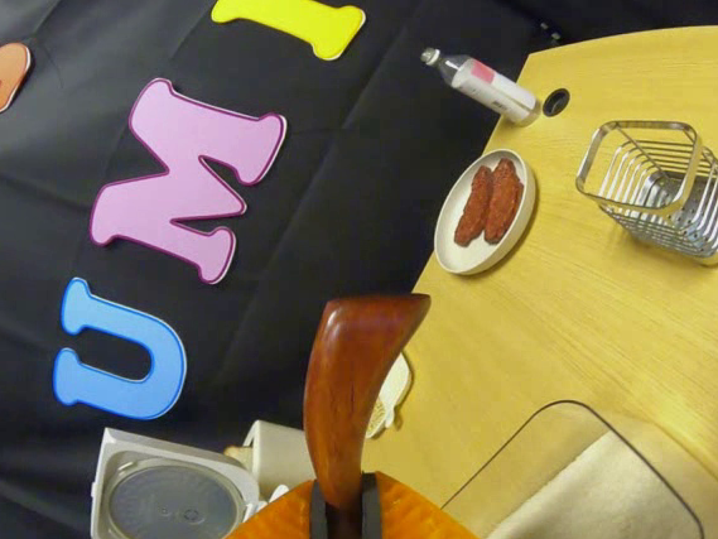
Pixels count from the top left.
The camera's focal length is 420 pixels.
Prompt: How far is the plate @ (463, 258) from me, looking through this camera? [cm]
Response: Around 58.2 centimeters.

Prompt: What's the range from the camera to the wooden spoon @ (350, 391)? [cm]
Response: Estimated at 9.9 centimeters.

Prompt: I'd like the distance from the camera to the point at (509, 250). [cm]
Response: Somewhere near 49.1 centimeters.

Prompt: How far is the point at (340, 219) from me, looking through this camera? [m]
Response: The point at (340, 219) sits about 0.753 meters away.

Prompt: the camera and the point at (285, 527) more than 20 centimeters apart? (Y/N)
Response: N

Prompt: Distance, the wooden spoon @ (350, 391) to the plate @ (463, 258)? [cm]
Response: roughly 51.1 centimeters

